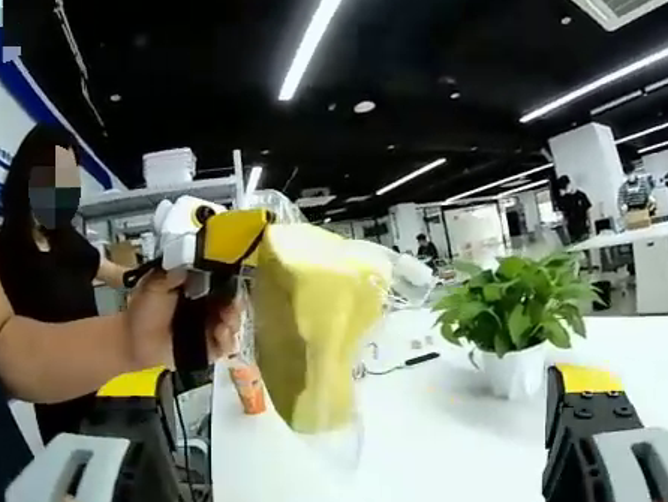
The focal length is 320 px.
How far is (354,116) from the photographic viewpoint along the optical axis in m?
3.396

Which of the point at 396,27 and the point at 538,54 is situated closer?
the point at 396,27

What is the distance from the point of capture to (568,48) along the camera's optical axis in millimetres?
1967

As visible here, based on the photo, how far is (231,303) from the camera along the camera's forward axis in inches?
9.02

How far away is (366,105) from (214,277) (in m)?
3.401

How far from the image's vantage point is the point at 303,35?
1.907 m

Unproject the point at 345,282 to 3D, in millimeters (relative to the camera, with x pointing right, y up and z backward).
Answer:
(4, -11, -114)

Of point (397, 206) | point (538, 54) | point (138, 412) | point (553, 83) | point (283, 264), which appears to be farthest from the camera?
point (397, 206)

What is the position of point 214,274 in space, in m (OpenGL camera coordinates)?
(-0.084, -0.018, -0.213)

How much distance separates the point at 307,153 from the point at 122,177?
8.637 ft

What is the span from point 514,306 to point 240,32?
240.6 centimetres

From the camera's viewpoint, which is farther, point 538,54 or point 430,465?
point 538,54

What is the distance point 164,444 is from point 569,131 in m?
5.945

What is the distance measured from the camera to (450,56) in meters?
2.353

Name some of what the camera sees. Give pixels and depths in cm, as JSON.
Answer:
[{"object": "yellow silicone block", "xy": [306, 337], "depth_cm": 11.5}, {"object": "green potted plant", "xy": [508, 315], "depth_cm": 48.8}, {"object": "counter", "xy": [433, 480], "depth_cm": 39.3}]

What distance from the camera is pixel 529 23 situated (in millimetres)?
1742

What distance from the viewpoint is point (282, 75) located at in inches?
96.37

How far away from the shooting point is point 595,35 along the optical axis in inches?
64.95
